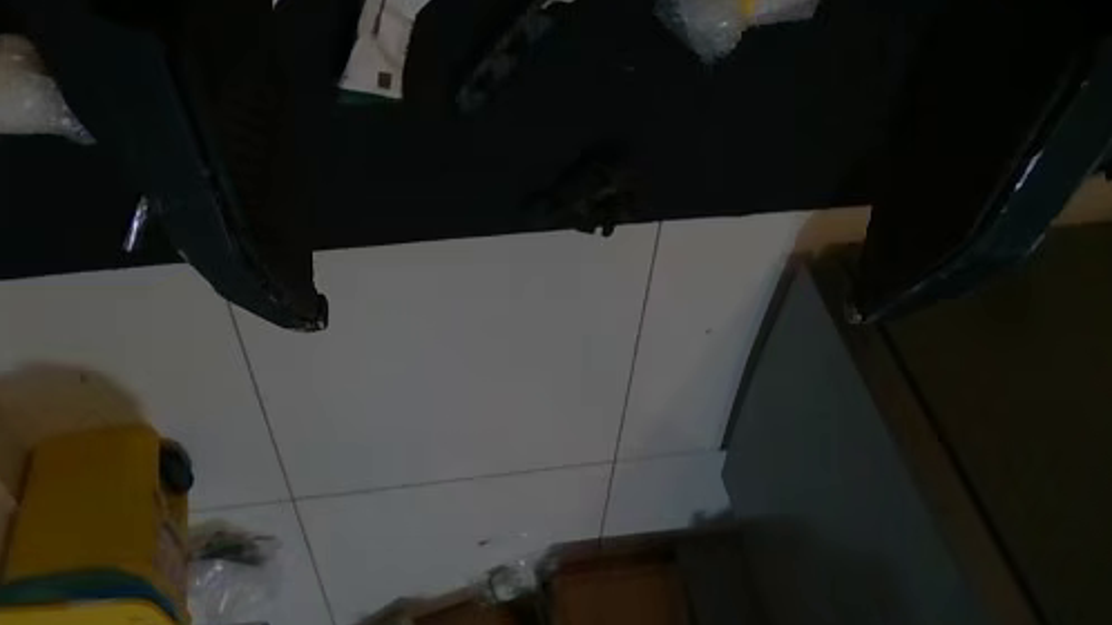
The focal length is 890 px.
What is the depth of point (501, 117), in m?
0.915
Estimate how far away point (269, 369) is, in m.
1.167
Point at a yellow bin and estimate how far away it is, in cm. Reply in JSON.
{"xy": [90, 597], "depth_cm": 104.8}
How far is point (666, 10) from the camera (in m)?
0.819
